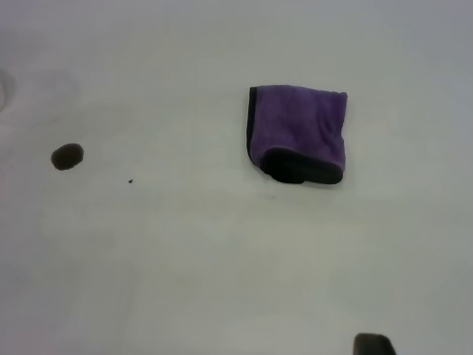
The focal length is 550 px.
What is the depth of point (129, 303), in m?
0.506
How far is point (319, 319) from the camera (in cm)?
49.1
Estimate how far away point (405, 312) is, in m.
0.492
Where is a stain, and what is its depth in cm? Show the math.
Pixel: (66, 157)
Opposite edges: (52, 164), (82, 149)
Apparent size = √((82 − 52)² + (164 − 149)²) = 34 px
Real size ≈ 3.5 cm
Depth = focal length × real size / apparent size = 550 × 3.5 / 34 = 56.6 cm
